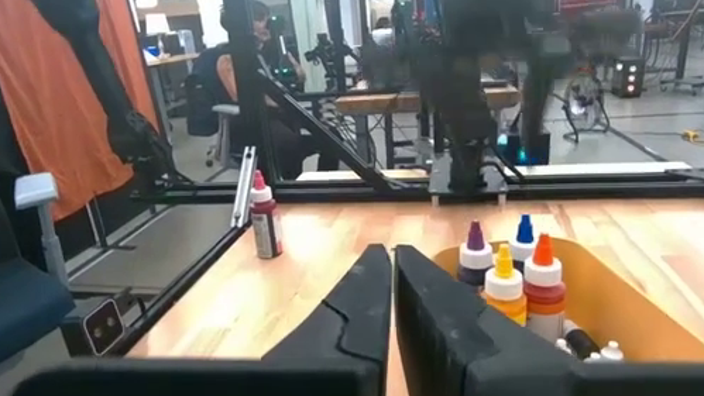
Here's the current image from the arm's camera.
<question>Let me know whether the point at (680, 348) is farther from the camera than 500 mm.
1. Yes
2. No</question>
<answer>2. No</answer>
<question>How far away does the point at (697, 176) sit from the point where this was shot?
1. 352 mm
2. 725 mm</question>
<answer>2. 725 mm</answer>
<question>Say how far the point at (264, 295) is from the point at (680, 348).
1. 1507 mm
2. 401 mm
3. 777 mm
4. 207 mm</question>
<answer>2. 401 mm</answer>
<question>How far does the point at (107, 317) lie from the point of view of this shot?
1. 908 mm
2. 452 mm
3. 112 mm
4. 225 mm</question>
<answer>2. 452 mm</answer>
